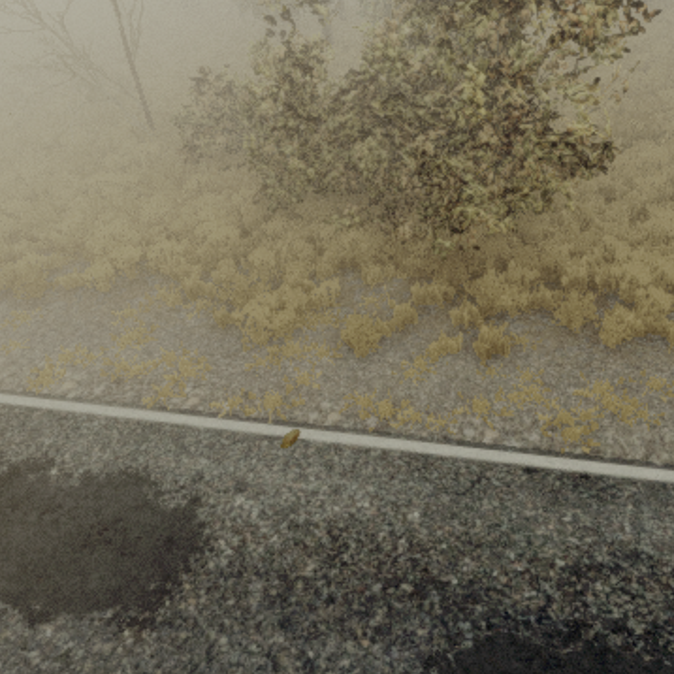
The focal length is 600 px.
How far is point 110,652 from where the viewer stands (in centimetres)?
588

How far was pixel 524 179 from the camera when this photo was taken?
8009 millimetres

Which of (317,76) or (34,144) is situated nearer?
(317,76)

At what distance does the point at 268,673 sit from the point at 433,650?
1416 millimetres

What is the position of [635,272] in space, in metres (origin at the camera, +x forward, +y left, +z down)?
(8.39, -4.40, -0.96)

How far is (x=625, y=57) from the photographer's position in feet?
54.9

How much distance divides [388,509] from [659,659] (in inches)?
107

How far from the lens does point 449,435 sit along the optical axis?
7332 mm

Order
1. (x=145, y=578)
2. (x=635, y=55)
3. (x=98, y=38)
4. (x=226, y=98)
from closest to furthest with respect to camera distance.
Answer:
(x=145, y=578) < (x=226, y=98) < (x=635, y=55) < (x=98, y=38)

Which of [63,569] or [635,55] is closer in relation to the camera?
[63,569]

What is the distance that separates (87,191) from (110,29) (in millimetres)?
16449

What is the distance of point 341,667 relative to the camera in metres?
5.41

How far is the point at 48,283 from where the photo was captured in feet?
37.0

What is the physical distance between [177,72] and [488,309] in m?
16.0

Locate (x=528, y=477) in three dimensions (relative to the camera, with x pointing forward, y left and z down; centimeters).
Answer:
(656, -211, 150)

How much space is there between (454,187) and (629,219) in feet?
14.5

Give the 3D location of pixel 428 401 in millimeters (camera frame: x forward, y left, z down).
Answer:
(7835, -1217, 809)

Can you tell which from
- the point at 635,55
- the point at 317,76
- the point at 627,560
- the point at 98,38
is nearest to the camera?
the point at 627,560

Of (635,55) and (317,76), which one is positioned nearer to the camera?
(317,76)

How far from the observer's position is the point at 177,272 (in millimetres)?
10772

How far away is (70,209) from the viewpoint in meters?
13.4

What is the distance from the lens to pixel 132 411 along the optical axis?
8.34 m

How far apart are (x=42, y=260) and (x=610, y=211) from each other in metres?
10.6
